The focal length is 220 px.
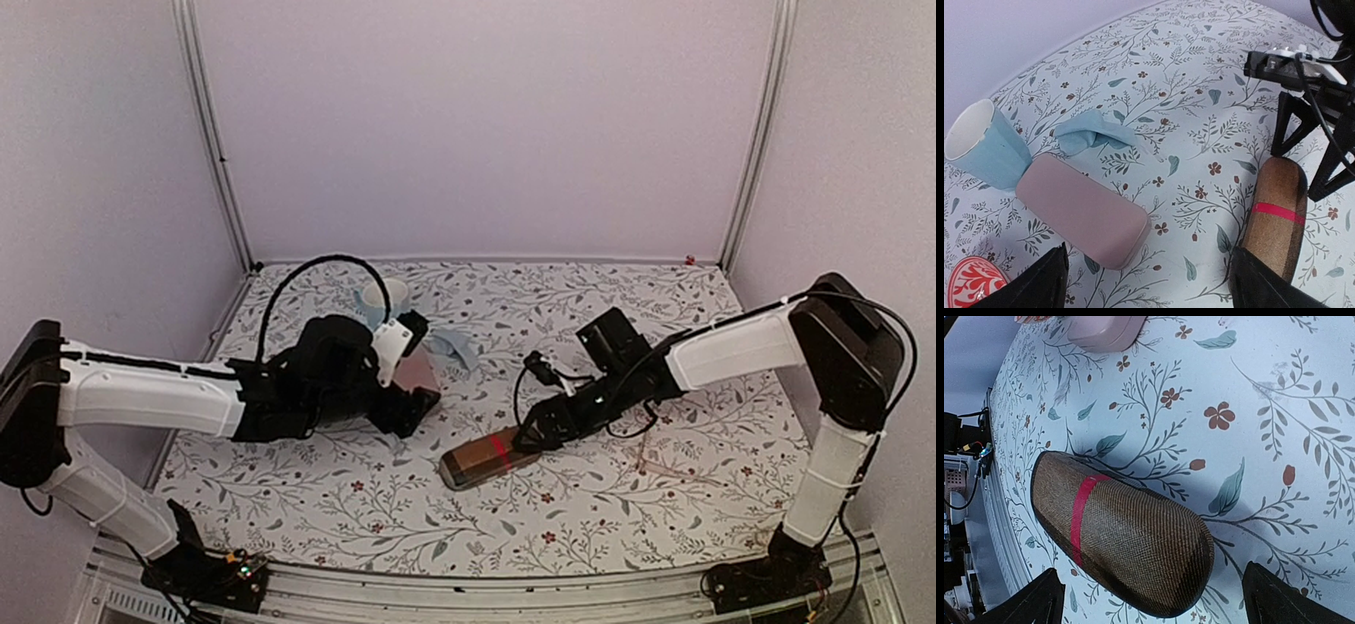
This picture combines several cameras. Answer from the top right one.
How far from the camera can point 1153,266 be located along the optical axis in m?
0.201

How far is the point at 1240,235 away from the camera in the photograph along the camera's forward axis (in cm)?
20.5

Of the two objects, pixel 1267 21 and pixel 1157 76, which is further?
pixel 1267 21

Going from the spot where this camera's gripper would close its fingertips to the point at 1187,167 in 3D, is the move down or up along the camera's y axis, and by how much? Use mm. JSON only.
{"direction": "up", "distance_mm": 32}

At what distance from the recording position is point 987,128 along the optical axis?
0.577ft

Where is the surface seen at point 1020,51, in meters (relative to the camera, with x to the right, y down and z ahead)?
(-0.289, -0.227, 0.403)

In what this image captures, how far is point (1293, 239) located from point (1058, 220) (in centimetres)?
23.1

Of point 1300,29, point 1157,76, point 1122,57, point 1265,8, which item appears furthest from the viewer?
point 1265,8

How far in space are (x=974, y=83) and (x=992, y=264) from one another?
407mm

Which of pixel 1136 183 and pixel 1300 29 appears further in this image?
pixel 1300 29

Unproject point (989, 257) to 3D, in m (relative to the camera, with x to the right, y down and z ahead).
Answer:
(-0.209, 0.141, 0.214)

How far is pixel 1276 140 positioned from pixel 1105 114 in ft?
0.774

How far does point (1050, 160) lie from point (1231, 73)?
309 mm

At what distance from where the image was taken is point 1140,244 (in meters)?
0.200

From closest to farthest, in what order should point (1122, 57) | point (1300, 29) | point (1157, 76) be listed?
point (1157, 76) < point (1122, 57) < point (1300, 29)

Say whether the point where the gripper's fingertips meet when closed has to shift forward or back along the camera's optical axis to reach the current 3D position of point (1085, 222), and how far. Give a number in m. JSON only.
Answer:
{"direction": "forward", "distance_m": 0.108}

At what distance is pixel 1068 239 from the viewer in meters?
0.194

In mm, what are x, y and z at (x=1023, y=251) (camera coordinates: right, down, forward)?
(-152, 123, 218)

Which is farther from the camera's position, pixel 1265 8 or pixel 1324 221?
pixel 1265 8

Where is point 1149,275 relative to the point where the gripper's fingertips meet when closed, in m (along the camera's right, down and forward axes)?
(0.001, 0.074, 0.102)

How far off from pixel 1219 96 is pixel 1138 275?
0.262 m

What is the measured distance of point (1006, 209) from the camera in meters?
0.249

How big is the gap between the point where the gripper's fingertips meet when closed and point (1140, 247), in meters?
0.121

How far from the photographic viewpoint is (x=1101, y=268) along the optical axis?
8.03 inches

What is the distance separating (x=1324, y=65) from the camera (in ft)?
0.432

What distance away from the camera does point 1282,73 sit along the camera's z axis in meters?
0.148

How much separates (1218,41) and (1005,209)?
47.3cm
